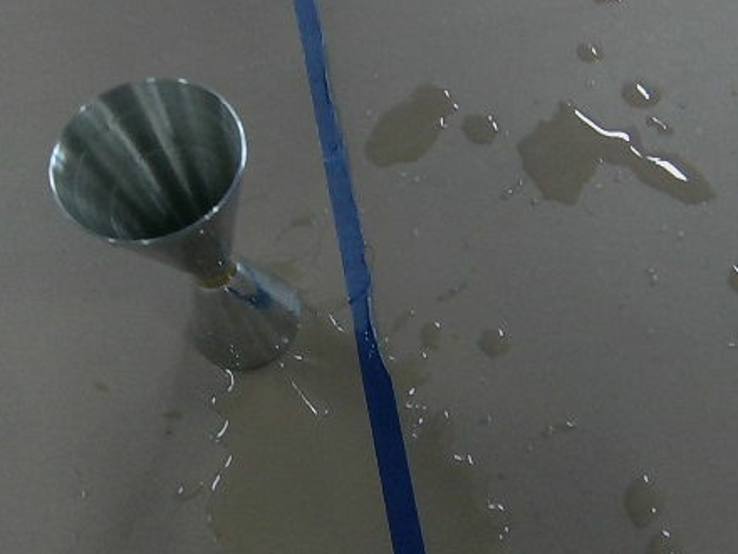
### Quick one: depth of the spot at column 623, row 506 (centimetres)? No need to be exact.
roughly 26 cm

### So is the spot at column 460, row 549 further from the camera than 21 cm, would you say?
yep

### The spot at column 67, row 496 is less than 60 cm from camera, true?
yep

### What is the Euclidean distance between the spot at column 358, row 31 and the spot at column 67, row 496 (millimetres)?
roughly 223 mm

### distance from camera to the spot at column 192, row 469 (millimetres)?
roughly 278 mm

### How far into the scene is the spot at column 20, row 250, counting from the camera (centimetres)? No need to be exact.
roughly 32 cm

